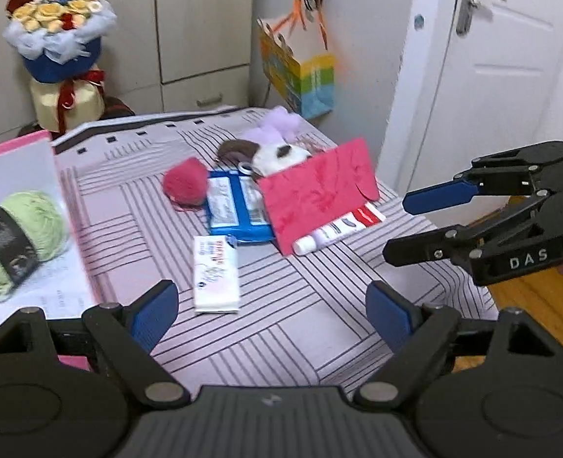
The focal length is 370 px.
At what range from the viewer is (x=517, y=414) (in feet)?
0.162

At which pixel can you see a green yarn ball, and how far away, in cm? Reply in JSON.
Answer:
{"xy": [12, 241], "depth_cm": 29.1}

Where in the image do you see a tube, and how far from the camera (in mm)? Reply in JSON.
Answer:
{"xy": [338, 231], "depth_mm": 413}

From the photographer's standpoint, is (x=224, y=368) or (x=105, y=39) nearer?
(x=224, y=368)

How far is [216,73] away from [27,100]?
2.126ft

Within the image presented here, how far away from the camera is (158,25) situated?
0.938 meters

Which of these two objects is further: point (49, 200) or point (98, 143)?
point (98, 143)

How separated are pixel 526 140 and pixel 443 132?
0.667m

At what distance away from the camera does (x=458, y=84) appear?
0.835 metres

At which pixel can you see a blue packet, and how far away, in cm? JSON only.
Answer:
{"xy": [235, 212], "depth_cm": 40.9}

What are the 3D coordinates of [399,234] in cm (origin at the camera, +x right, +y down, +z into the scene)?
(14.7, 0.8, 44.0)

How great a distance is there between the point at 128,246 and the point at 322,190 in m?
0.232

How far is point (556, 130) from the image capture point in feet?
3.967

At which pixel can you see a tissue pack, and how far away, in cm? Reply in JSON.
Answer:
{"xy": [216, 275], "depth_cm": 34.1}

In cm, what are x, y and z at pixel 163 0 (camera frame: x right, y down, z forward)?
(-34.9, -67.7, 89.6)

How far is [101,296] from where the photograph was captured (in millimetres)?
332

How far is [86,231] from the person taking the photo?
0.390 meters

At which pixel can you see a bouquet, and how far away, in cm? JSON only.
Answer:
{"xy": [59, 25], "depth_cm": 56.6}

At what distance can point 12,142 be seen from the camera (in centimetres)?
32.4

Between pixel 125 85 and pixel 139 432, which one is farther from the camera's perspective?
pixel 125 85

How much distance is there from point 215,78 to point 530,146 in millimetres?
1155

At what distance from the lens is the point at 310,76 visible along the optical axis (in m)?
0.846

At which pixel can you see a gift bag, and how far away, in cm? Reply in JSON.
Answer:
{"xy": [305, 74], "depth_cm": 83.5}
